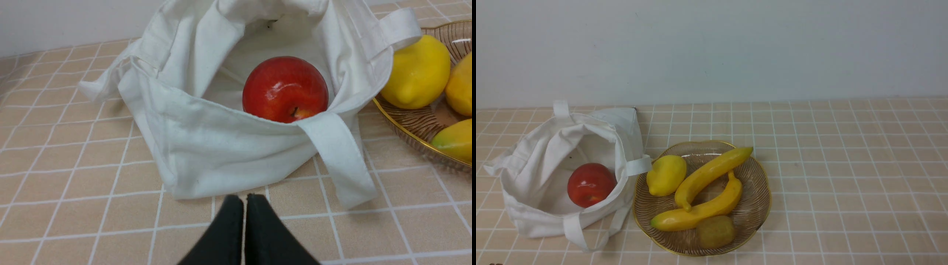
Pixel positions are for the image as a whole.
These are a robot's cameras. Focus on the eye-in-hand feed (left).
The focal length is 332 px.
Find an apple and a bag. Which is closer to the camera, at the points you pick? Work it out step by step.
Apple: at (284, 89), depth ≈ 28.0 cm
Bag: at (207, 143), depth ≈ 23.2 cm
Compare the depths: 23.2 < 28.0
Answer: bag
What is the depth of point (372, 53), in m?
0.271
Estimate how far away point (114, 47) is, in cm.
51.3
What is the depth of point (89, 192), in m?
0.302
